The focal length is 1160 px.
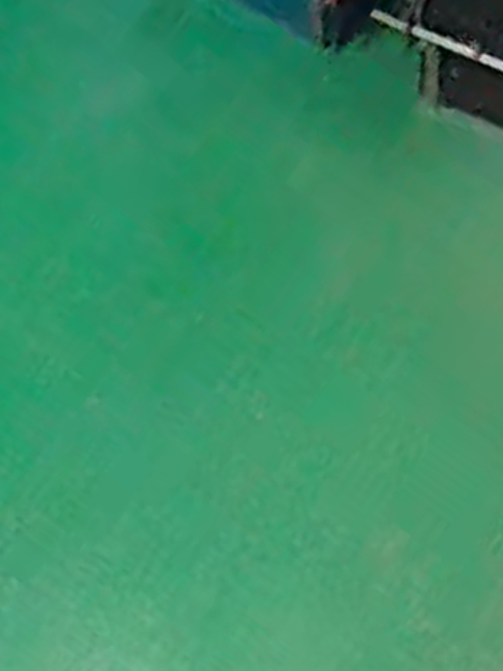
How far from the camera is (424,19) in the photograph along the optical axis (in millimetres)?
1972

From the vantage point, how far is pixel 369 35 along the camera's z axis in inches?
81.17

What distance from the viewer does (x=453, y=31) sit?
6.389 ft

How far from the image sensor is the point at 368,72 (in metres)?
2.09

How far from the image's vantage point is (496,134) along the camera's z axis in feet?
6.53
